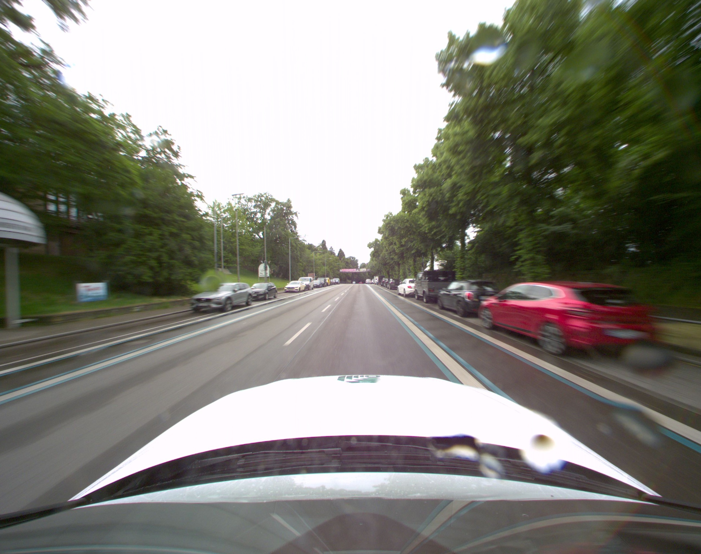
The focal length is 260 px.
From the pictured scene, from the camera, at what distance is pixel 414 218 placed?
1012 inches

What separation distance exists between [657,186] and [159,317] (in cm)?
2257

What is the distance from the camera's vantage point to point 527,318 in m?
5.95

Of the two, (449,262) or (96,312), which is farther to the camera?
(449,262)

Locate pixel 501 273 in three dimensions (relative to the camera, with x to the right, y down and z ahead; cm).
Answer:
(1313, -14, 2352)

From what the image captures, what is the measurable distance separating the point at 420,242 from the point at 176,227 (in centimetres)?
2062

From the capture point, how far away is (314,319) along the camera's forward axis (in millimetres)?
9520

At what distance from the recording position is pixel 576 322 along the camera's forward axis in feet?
15.4

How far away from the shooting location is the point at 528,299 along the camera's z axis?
6025 mm

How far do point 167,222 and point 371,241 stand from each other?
44.4 m

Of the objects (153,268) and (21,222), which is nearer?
(21,222)

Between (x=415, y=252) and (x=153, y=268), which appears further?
(x=415, y=252)

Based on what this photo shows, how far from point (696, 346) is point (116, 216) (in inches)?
906

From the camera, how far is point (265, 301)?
1869 centimetres

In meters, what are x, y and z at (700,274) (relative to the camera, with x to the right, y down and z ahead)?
(12.74, -0.03, 9.69)

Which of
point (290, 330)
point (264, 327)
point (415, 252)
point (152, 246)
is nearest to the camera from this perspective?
point (290, 330)

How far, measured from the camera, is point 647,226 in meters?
13.5

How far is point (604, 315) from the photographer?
4.61m

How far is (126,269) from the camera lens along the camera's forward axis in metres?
14.8

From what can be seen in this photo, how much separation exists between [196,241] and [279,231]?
35.3 m

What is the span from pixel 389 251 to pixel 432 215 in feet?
98.1

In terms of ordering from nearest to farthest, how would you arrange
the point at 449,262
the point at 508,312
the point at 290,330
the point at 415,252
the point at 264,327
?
1. the point at 508,312
2. the point at 290,330
3. the point at 264,327
4. the point at 415,252
5. the point at 449,262

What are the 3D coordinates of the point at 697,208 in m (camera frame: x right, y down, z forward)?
(12.98, -2.51, 9.96)
